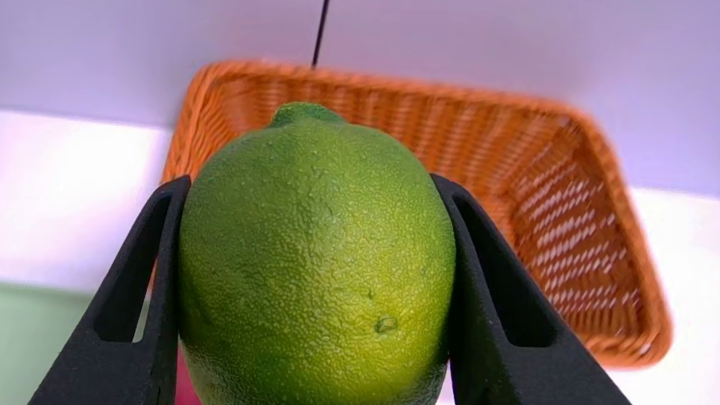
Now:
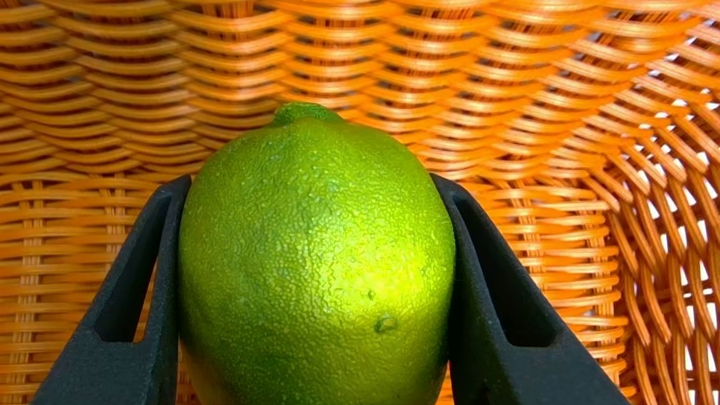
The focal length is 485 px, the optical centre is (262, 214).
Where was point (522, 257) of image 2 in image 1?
hidden
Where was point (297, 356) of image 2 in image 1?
moved
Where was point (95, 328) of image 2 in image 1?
on the gripper
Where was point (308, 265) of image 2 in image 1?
moved
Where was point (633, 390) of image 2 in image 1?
hidden
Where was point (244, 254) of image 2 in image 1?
moved
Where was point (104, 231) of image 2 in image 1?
hidden
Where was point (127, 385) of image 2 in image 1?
on the gripper
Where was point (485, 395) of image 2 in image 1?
on the gripper
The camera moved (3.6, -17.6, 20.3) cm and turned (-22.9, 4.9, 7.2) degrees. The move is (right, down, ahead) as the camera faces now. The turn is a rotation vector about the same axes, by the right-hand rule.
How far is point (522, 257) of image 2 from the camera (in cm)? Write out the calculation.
Match in image 1: hidden, so can't triangulate
Depth by eye ≈ 15.9 cm
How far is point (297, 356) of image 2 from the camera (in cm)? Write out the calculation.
Match in image 1: it moved, so can't triangulate
Depth by eye ≈ 8.7 cm
